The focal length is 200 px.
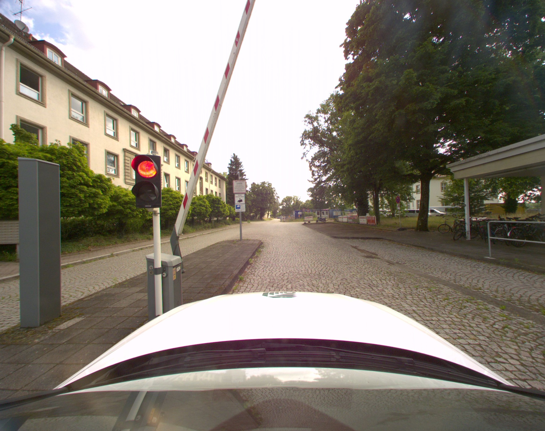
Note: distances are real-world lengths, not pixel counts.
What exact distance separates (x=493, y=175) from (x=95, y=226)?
24.2m

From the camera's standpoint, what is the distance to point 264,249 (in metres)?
9.50

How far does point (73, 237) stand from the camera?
1381 cm

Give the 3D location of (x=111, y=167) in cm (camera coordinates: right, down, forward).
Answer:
(-1536, -430, 1896)

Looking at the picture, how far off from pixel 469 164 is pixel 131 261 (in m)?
15.2

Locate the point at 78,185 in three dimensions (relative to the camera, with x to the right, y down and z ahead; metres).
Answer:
(-9.17, -1.30, 9.48)

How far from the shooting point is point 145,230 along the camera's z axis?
18.1 m

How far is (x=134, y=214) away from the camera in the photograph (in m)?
13.6

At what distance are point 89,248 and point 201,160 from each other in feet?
41.0

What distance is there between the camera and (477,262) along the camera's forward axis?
20.6ft

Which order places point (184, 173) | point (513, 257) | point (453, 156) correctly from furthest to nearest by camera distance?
point (184, 173) → point (453, 156) → point (513, 257)

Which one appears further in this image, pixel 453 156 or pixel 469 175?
pixel 453 156

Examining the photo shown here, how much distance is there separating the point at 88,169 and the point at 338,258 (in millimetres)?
12866

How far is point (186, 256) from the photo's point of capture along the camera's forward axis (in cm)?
868

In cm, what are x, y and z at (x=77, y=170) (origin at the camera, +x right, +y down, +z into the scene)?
(-947, -205, 973)

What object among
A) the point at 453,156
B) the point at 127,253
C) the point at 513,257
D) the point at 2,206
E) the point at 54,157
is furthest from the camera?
the point at 453,156

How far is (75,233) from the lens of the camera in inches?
555

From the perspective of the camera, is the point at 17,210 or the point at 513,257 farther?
the point at 17,210

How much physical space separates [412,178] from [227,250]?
14690 mm

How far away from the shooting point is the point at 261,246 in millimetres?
10300

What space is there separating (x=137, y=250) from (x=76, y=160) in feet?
17.4

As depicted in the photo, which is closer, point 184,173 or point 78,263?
point 78,263

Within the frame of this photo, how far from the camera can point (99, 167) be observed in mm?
17583
